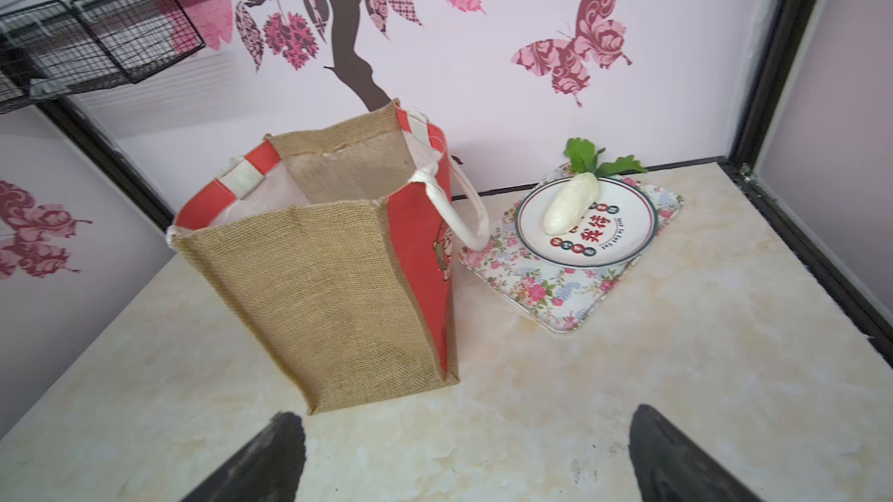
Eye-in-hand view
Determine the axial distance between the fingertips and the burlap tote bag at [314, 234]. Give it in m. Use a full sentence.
The along-axis distance from the fingertips to the burlap tote bag at [314, 234] works out to 0.193 m.
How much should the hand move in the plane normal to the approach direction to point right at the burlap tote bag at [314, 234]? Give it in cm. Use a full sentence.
In the gripper's frame, pointing the fingers straight at the burlap tote bag at [314, 234] calls for a shift of 13.1 cm left and 3.6 cm down.
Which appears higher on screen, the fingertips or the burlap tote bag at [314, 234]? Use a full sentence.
The burlap tote bag at [314, 234] is higher in the picture.
